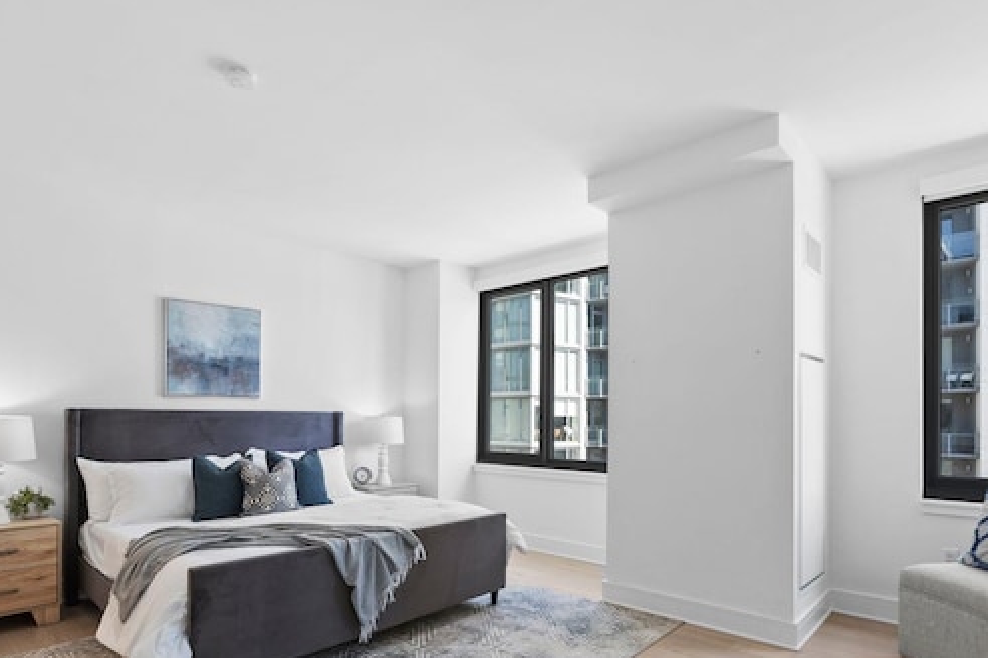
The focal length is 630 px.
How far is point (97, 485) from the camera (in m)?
3.691
